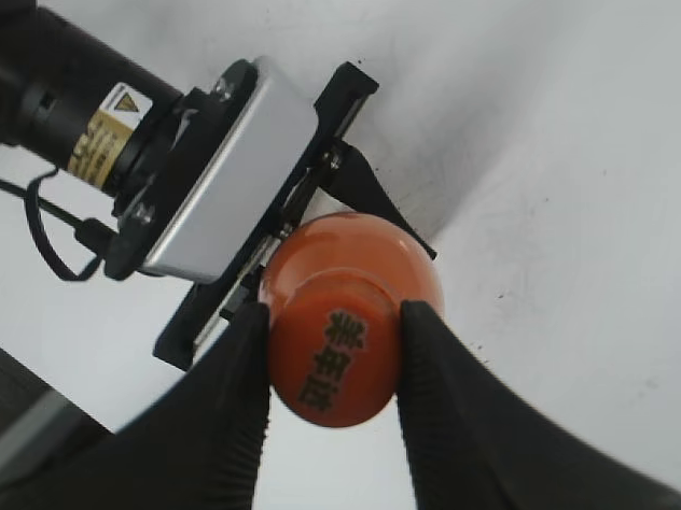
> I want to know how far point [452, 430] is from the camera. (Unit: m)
Approx. 0.08 m.
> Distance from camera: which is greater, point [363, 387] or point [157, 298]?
Point [157, 298].
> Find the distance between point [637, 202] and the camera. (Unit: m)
Approx. 0.33 m.
